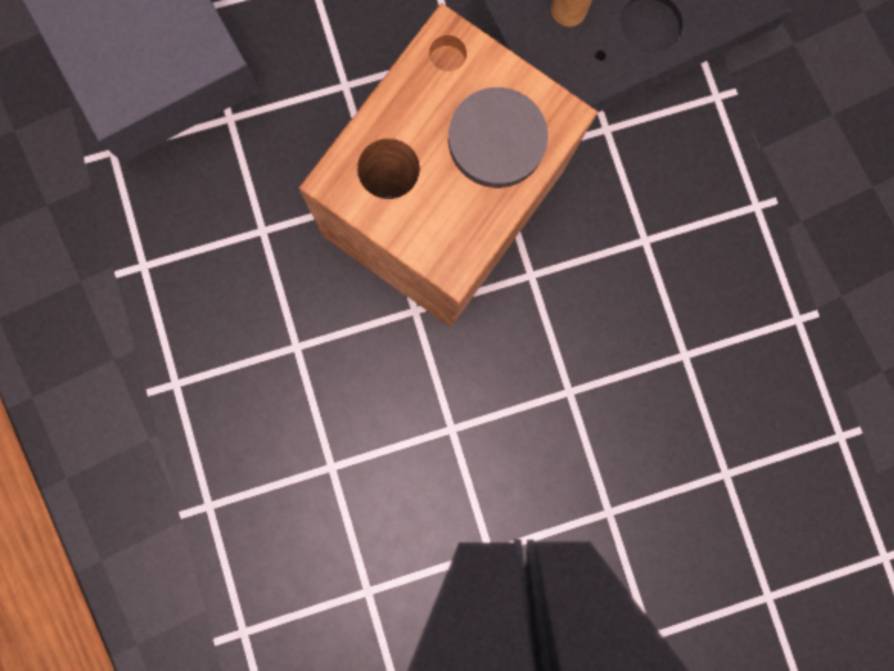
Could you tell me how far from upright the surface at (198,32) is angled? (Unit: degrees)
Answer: Approx. 90°
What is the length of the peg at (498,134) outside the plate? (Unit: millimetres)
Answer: Approx. 6 mm
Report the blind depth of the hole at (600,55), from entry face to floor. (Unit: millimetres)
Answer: Approx. 8 mm
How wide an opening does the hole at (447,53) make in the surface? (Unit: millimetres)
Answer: Approx. 13 mm
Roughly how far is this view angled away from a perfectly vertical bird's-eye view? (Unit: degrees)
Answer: Approx. 6°
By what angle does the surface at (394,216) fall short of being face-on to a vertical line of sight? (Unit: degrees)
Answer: Approx. 0°
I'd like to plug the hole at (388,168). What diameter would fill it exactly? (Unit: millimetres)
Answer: Approx. 21 mm
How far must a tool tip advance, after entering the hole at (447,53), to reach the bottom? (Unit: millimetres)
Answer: Approx. 9 mm
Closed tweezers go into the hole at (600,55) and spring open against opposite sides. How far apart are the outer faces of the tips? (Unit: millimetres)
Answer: Approx. 5 mm
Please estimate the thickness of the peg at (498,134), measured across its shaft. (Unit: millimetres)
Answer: Approx. 33 mm
